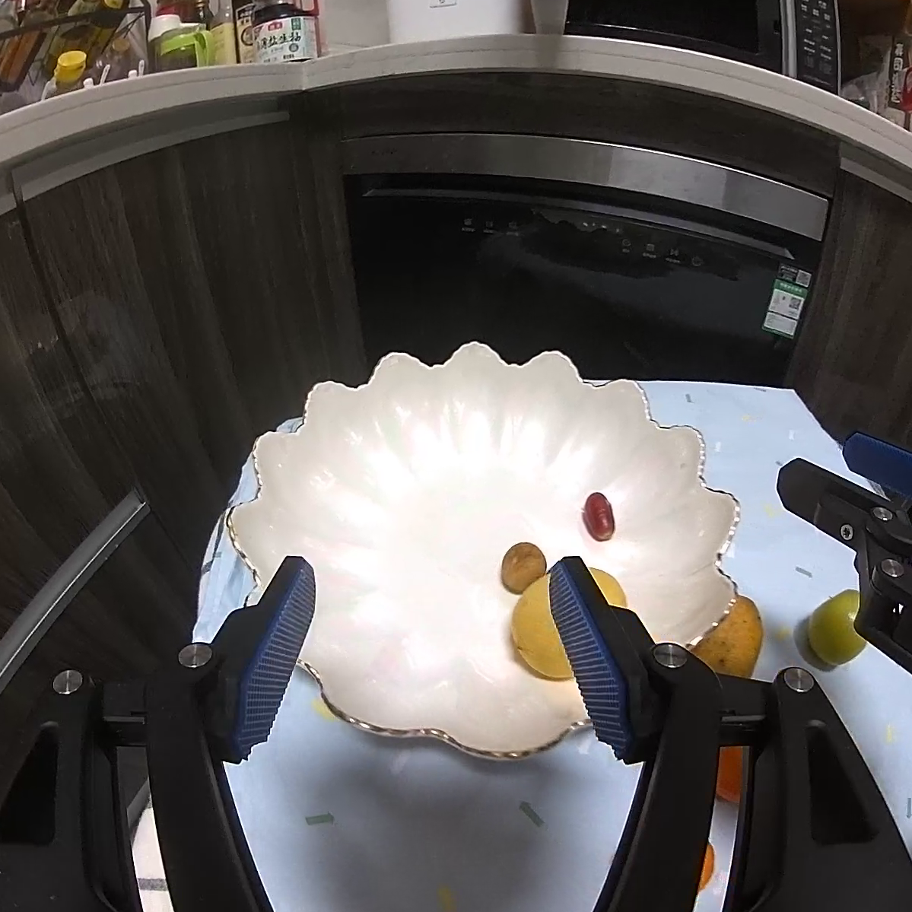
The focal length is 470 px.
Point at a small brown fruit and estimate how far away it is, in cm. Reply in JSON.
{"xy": [523, 565], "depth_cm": 25.2}
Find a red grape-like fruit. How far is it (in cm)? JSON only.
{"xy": [599, 516], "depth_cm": 28.6}
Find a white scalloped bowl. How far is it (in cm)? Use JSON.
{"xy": [438, 461], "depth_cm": 34.1}
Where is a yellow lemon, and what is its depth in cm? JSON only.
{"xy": [537, 636], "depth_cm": 20.1}
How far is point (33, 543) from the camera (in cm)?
30.4
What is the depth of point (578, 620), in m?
0.096
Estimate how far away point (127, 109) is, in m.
0.255
